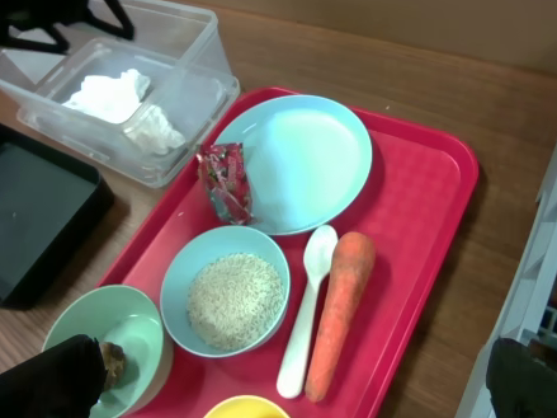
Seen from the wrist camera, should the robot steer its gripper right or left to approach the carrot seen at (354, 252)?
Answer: right
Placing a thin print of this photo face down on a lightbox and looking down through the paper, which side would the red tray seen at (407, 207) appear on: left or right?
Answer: left
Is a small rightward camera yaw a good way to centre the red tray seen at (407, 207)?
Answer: yes
